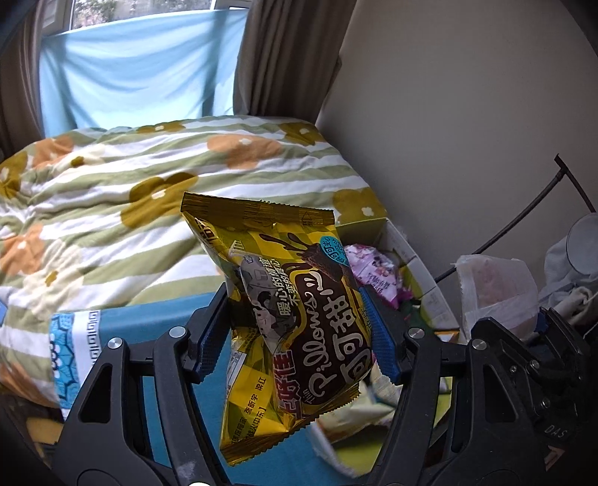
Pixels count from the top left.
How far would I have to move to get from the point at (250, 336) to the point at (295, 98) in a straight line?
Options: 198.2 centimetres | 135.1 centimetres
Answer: 135.1 centimetres
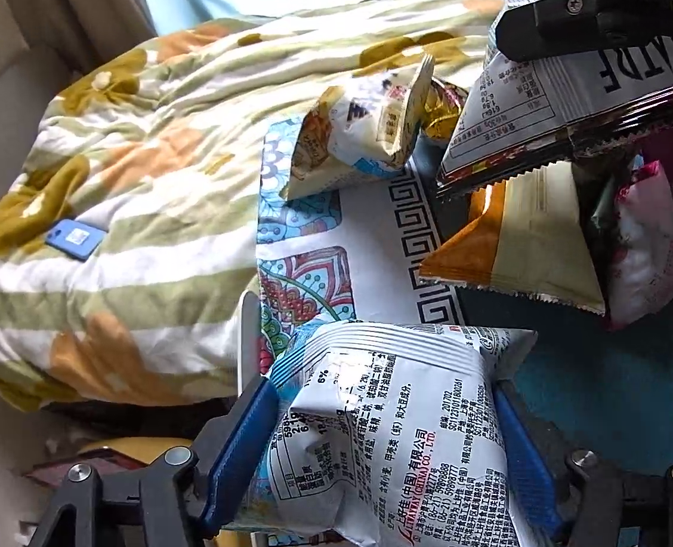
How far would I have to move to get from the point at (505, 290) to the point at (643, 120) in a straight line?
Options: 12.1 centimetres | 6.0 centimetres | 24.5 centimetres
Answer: 12.1 centimetres
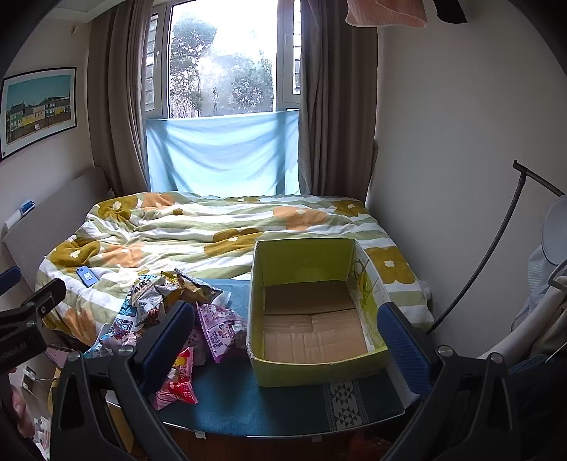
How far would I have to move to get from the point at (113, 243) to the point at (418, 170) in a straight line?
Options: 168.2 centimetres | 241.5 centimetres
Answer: 168.2 centimetres
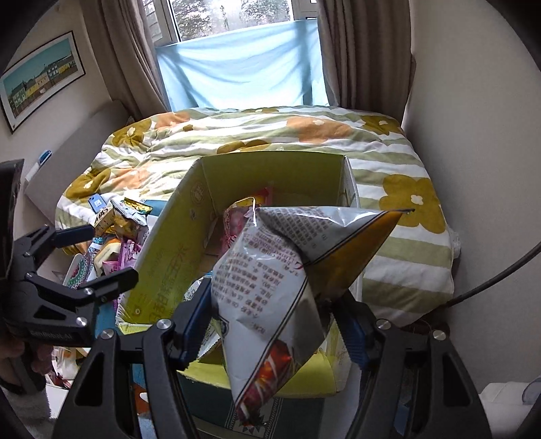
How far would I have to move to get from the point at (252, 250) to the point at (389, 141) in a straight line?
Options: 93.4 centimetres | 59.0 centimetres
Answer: 93.4 centimetres
